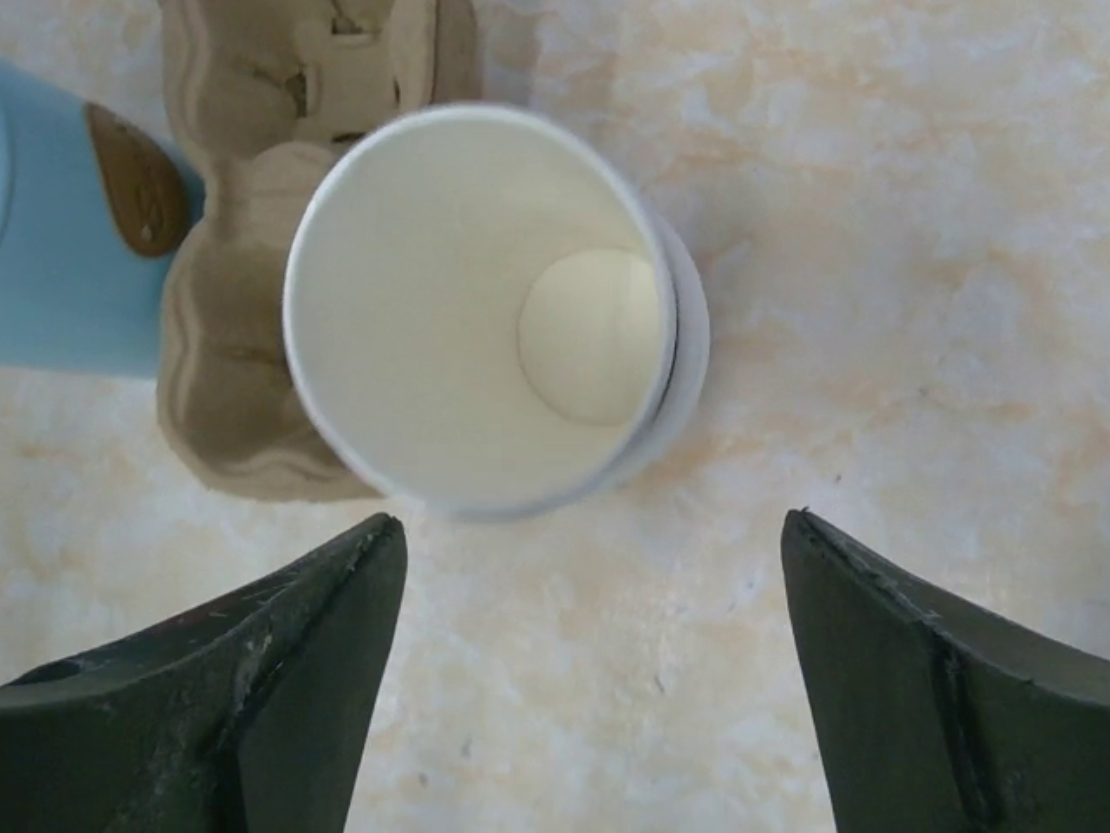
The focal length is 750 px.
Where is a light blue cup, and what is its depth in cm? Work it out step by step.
Position in the image: (26, 268)
Opposite edges: (13, 363), (41, 82)
Size in the image = sqrt((41 - 13)^2 + (363 - 82)^2) = 282 px
Actual size: about 9.5 cm
Distance from the camera = focal length * actual size / size in the image = 750 * 9.5 / 282 = 25.3 cm
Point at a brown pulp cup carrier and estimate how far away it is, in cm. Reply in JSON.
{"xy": [292, 73], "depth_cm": 30.2}
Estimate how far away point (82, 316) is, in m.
0.26
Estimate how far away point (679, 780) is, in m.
0.31
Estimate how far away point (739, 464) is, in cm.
30.5
